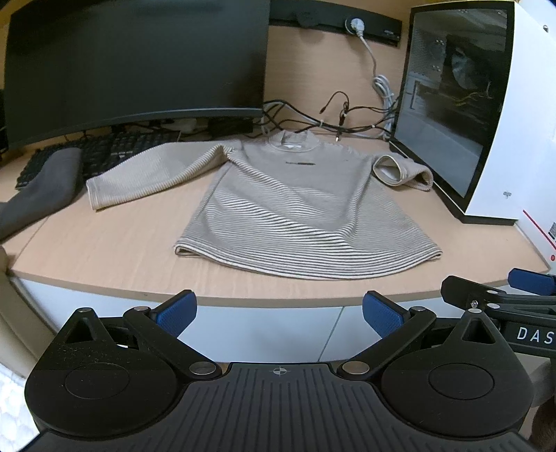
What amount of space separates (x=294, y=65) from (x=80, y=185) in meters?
0.553

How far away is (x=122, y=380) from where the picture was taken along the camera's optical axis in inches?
1.90

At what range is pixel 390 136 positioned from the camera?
24.52 inches

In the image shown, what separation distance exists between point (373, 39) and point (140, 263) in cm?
70.3

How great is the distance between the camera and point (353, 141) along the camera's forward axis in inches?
25.45

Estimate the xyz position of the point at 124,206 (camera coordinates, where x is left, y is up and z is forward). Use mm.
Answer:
(228, 31, 349)

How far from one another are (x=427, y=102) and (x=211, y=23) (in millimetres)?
455

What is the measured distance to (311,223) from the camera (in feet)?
1.039

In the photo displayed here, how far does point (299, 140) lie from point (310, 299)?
401 millimetres

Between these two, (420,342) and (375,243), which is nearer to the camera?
(420,342)

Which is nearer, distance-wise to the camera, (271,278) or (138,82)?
(271,278)

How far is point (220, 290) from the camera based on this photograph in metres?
0.248

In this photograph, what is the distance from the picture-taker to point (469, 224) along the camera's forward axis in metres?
0.375

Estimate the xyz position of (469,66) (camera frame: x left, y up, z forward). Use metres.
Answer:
(-0.330, 0.273, 0.292)

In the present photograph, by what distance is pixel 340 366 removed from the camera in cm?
6.1

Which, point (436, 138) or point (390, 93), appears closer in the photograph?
point (436, 138)

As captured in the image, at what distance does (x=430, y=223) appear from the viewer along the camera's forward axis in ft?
1.199
